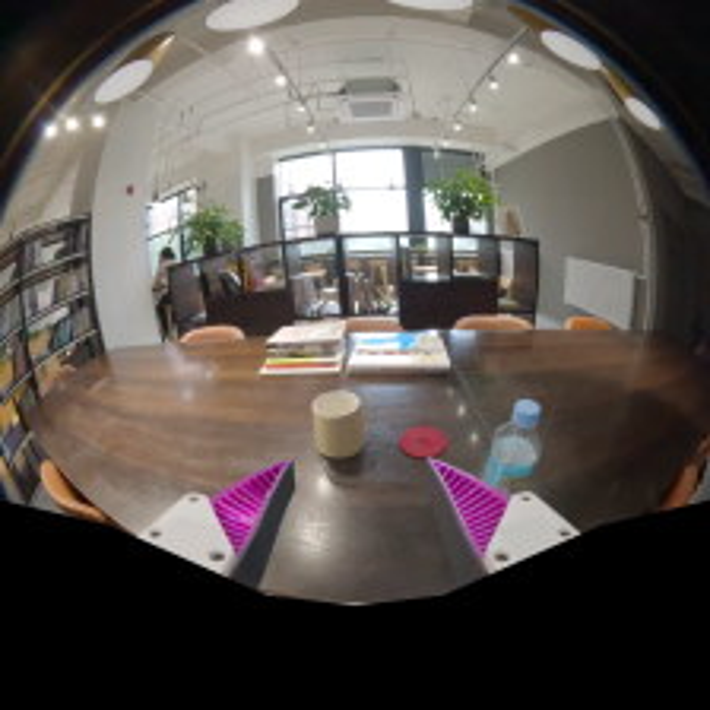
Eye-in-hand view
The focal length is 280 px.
Compute the depth of the dark wooden table at column 191, row 413 in camera coordinates.
1) 2.0 feet 2) 4.8 feet 3) 3.1 feet
-> 1) 2.0 feet
Say whether the spot at pixel column 394, row 438 is located less than 3 feet from the camera that shot this.
1) Yes 2) No
-> 1) Yes
What's the as-the-crow-flies distance from the pale cup at column 337, row 426 to the spot at pixel column 543, row 290?
1) 30.7 feet 2) 16.2 feet
-> 2) 16.2 feet
Between the pale cup at column 337, row 426 and the spot at pixel column 324, row 179, what's closest to the camera?
1) the pale cup at column 337, row 426 2) the spot at pixel column 324, row 179
-> 1) the pale cup at column 337, row 426
How far away does the spot at pixel column 166, row 324 sit from the point where this was shot?
1) 10.5 feet 2) 5.0 feet
-> 1) 10.5 feet
How much more distant than the spot at pixel column 321, row 318 is the spot at pixel column 543, row 290?
1) 27.2 feet 2) 13.3 feet 3) 3.1 feet 4) 6.5 feet
-> 4) 6.5 feet
Determine the distance from the dark wooden table at column 191, row 413 to the spot at pixel column 394, row 438.
1) 1.0 feet 2) 4.0 feet 3) 2.6 feet 4) 1.6 feet
-> 4) 1.6 feet
Checking: how far is the spot at pixel column 188, row 160 from my camera right now?
1) 14.5 feet 2) 9.1 feet
-> 1) 14.5 feet
